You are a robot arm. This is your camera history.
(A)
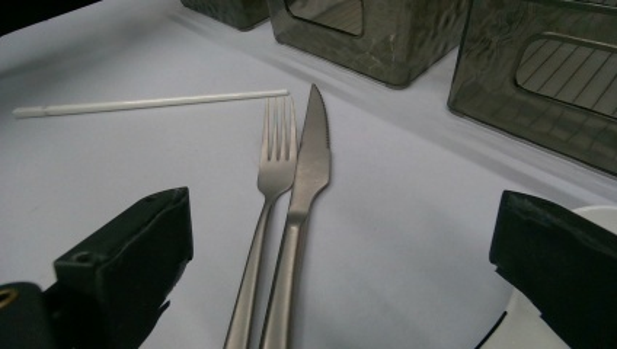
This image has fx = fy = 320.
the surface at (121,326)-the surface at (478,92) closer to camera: surface at (121,326)
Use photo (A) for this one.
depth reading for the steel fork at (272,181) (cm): 18.8
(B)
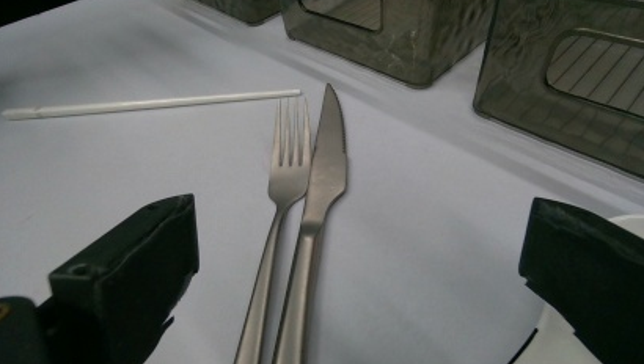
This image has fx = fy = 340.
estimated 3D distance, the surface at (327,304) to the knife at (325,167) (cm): 7.8
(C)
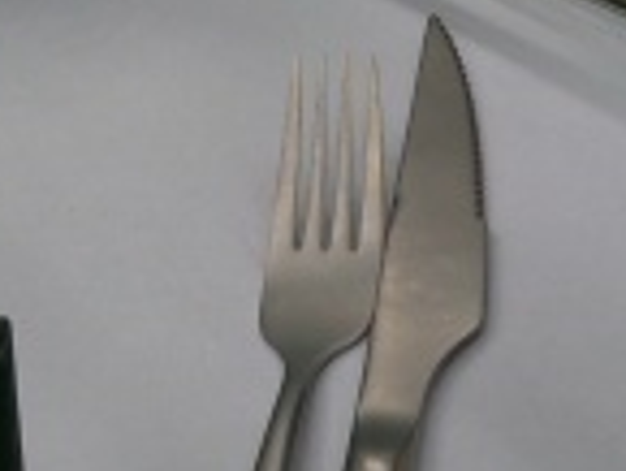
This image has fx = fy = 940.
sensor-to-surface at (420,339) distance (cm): 17.3
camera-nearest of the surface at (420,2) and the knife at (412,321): knife at (412,321)
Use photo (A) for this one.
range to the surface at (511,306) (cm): 12.7
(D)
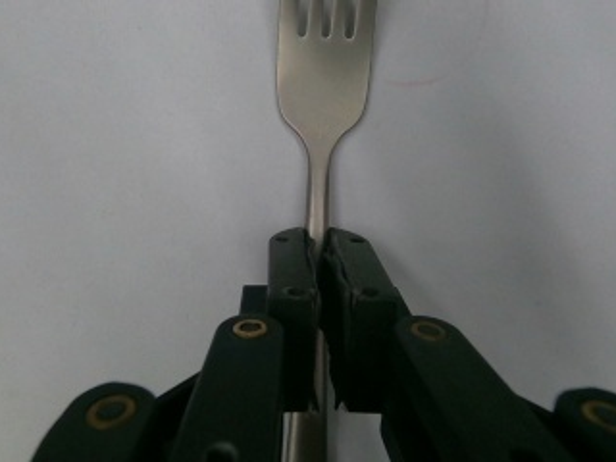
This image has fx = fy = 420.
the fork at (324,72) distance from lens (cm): 8.7
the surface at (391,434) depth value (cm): 7.0
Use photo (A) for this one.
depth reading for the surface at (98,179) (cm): 21.5
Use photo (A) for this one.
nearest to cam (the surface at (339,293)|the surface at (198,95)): surface at (339,293)
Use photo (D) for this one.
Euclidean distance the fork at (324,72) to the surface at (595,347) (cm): 9.8
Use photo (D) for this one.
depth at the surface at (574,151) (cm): 11.1
